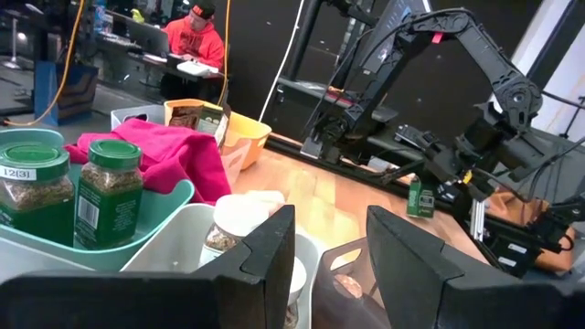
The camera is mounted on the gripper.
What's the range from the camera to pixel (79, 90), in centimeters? Somewhere near 278.8 centimeters.
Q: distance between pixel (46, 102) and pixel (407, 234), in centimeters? Just about 343.1 centimeters.
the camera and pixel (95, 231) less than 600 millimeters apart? yep
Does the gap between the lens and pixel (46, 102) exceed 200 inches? nope
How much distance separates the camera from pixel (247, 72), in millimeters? 3316 millimeters, roughly.
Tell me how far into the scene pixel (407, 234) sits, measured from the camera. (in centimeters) It's 7.8 centimeters away.
